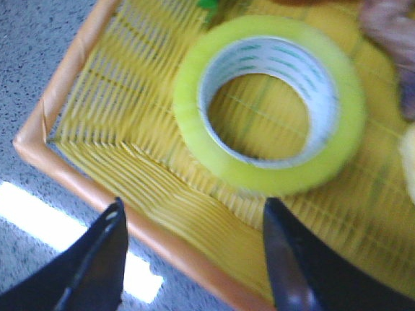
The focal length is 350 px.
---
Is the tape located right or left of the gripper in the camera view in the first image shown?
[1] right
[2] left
1
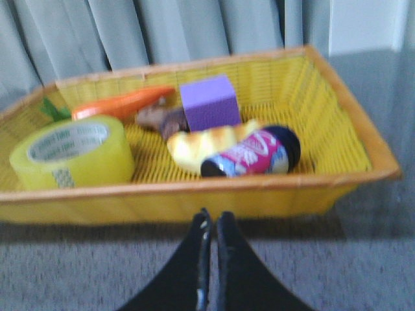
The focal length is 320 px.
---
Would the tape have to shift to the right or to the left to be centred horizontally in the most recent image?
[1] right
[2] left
1
